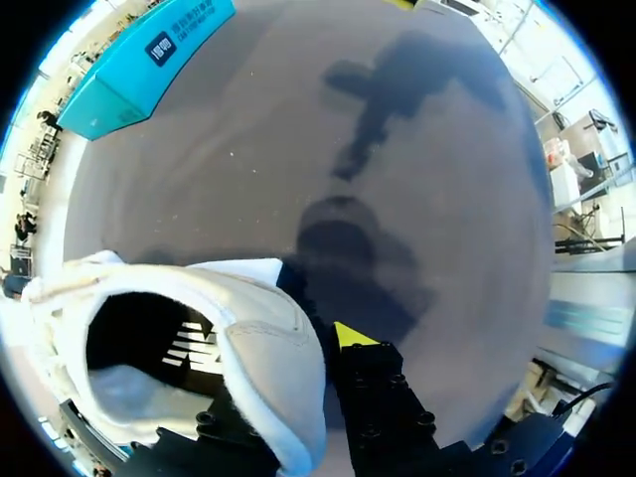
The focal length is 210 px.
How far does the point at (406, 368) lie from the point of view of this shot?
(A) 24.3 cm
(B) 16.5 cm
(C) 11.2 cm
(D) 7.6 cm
B
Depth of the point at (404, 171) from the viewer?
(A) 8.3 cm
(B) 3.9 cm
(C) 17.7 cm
C
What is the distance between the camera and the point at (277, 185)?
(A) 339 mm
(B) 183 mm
B
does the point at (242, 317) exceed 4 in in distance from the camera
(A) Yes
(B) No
B
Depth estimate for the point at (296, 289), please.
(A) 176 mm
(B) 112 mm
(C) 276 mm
A
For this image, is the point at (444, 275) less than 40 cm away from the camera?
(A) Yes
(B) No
A
